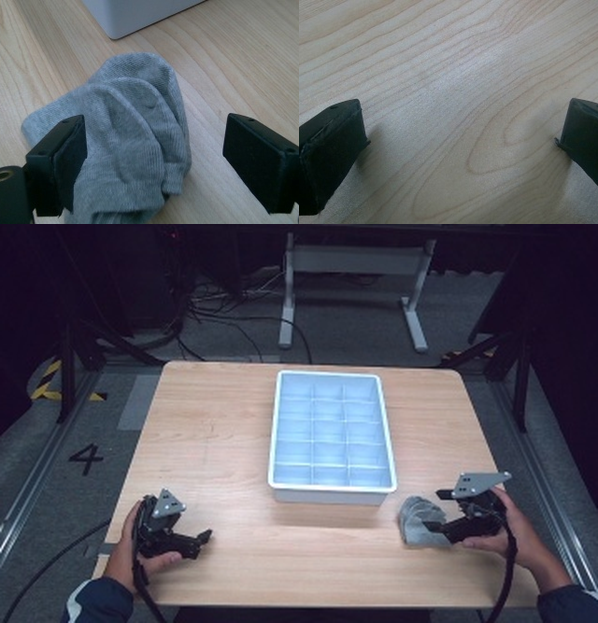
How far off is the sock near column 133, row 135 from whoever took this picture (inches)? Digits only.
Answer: 4
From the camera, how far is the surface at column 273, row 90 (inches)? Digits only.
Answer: 6
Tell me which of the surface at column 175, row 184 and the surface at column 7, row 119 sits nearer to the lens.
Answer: surface at column 175, row 184
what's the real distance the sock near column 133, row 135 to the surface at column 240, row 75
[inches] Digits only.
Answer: 4
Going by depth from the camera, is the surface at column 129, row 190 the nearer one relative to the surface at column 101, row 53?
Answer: yes
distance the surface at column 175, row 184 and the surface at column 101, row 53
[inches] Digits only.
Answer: 4
